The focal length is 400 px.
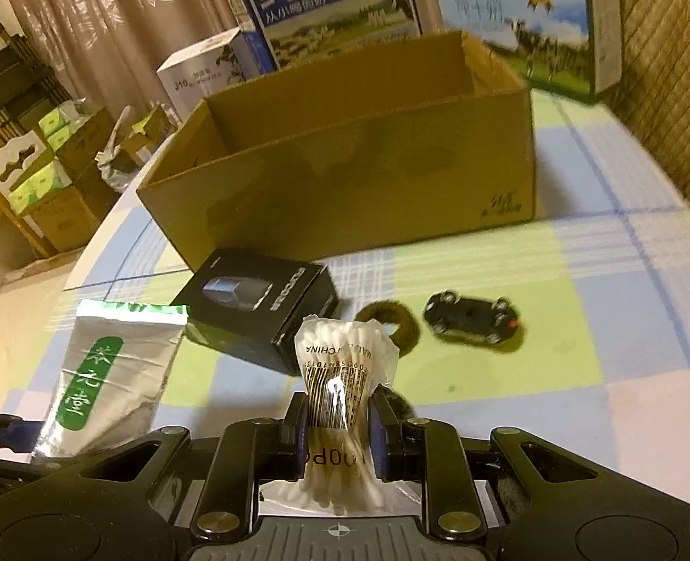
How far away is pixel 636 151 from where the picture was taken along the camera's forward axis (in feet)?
1.231

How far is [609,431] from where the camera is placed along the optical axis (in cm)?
20.1

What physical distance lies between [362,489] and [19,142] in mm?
1810

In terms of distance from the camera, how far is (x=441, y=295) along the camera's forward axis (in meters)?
0.293

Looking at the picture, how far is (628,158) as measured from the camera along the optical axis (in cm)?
37.0

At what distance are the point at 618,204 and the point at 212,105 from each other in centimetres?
47.6

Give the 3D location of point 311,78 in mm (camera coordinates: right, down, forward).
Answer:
(-39, -243, 452)

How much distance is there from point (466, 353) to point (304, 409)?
0.598 ft

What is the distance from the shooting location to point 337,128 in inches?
11.25

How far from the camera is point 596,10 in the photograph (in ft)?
1.196

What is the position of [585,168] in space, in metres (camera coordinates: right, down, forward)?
(0.257, -0.123, 0.377)

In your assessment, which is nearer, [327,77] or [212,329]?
[212,329]

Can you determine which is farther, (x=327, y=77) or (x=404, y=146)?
(x=327, y=77)

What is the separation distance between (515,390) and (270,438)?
199 mm

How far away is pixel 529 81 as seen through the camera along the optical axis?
52.1 cm

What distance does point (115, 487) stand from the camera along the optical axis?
58 millimetres

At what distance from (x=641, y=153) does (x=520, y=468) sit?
1.544 feet

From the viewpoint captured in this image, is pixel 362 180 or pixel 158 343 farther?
pixel 362 180

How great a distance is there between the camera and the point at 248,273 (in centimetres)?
33.3

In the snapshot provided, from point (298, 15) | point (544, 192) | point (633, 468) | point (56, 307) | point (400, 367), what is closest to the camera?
point (633, 468)

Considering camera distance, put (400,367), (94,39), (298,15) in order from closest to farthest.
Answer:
1. (400,367)
2. (298,15)
3. (94,39)

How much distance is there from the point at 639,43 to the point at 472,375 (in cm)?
68.2

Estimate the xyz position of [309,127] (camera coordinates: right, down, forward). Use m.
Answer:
(-0.045, -0.196, 0.501)
